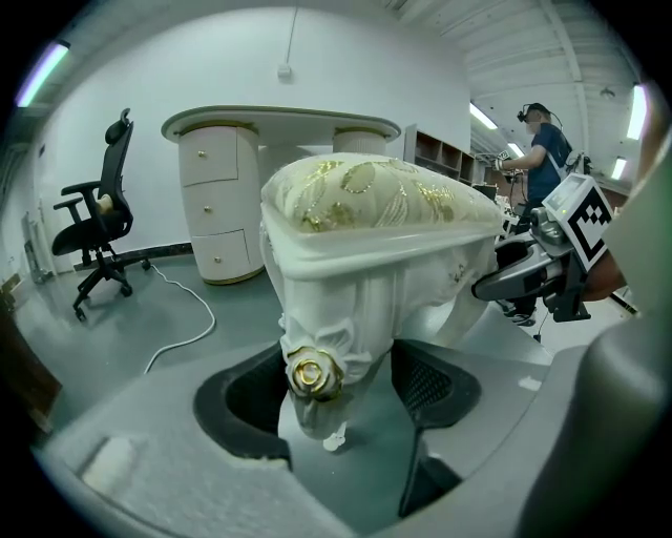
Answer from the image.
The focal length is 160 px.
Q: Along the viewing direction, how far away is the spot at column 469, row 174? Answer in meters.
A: 1.243 meters
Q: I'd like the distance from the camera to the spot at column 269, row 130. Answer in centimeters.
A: 68.1 centimeters
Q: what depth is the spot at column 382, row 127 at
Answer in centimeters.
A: 64.9 centimeters
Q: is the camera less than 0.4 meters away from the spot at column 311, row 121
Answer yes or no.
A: no
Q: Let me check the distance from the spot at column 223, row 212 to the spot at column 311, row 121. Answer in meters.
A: 0.619 meters
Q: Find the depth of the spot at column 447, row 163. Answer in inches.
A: 48.5 inches
